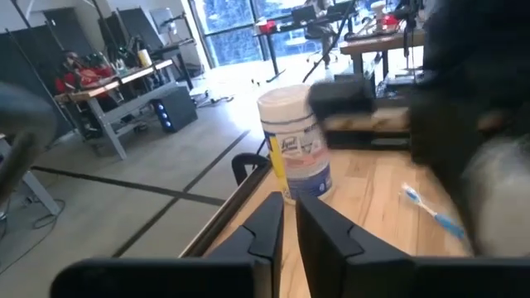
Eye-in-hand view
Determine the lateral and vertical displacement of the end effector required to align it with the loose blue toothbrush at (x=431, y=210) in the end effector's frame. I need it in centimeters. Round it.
right 25 centimeters and down 18 centimeters

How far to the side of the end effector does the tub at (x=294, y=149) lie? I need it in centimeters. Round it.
right 3 centimeters

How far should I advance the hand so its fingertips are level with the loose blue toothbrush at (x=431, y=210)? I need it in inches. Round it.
~11 inches

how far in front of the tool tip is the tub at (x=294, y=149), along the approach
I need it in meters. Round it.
~0.33 meters

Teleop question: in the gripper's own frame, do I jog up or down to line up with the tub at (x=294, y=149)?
down

